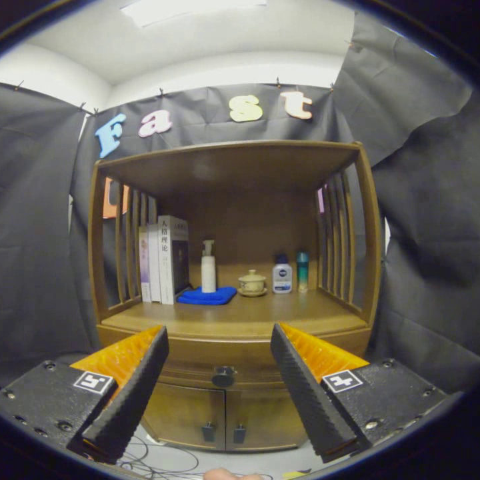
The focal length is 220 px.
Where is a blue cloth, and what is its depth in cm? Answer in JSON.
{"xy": [193, 297], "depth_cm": 57.0}
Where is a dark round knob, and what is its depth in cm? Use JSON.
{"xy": [223, 379], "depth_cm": 30.0}
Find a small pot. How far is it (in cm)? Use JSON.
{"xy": [253, 281], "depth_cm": 61.2}
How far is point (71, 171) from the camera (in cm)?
108.9
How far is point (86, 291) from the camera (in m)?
1.065
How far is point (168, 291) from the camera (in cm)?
56.1
